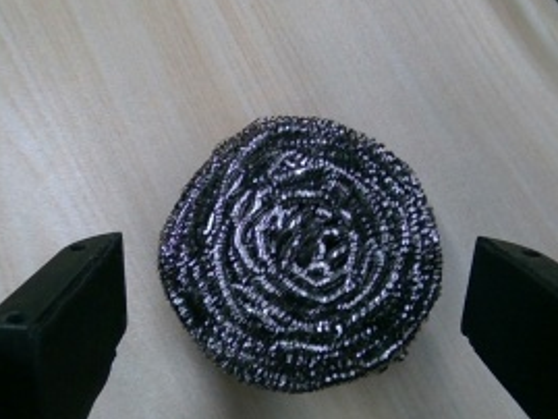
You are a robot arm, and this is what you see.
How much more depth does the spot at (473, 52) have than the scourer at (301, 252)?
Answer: approx. 1.8 in
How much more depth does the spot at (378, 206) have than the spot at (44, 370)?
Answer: approx. 1.3 in
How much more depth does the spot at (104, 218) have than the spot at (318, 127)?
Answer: approx. 1.2 in
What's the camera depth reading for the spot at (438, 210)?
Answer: approx. 5.1 in
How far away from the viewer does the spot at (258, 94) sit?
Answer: approx. 5.3 in
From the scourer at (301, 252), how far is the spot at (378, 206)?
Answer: approx. 0.7 in
